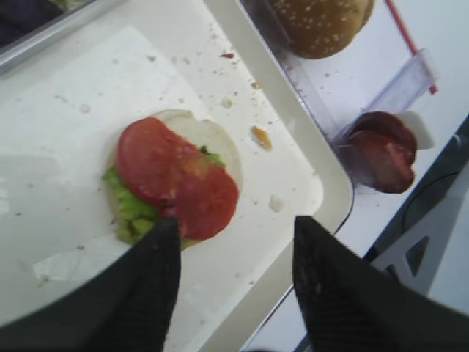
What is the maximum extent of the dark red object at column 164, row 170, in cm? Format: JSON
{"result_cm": 8.5}
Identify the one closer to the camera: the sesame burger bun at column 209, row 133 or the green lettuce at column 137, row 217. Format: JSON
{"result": "green lettuce"}
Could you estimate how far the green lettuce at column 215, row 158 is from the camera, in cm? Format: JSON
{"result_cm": 23.2}
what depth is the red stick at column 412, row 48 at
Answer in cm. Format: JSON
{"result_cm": 37.6}
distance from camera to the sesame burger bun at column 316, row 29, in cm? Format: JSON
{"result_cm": 23.8}
